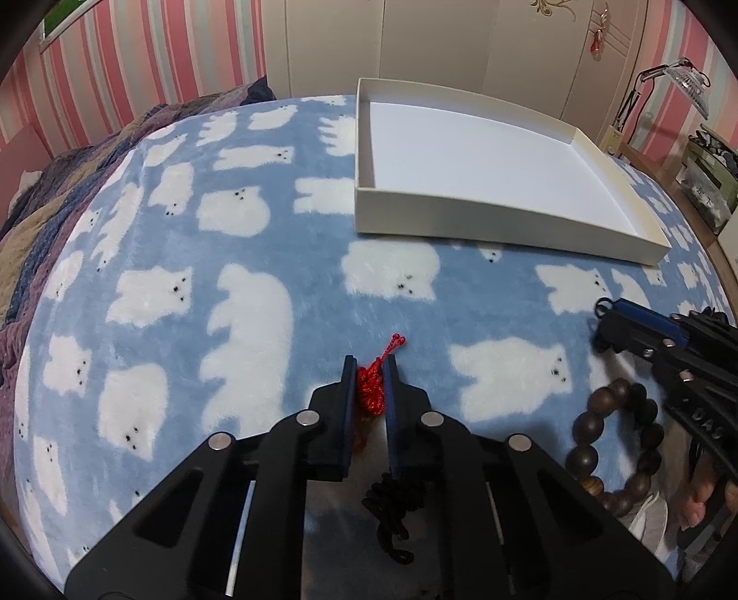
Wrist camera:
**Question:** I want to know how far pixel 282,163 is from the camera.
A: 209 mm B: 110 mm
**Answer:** A: 209 mm

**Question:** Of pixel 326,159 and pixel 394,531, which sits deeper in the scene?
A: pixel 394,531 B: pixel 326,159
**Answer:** B: pixel 326,159

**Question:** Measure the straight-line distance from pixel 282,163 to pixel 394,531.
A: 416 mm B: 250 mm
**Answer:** B: 250 mm

